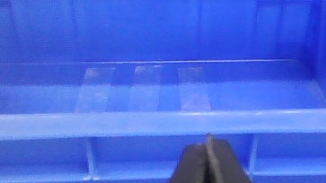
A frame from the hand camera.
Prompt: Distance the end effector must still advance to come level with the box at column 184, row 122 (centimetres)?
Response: approximately 6.6 cm

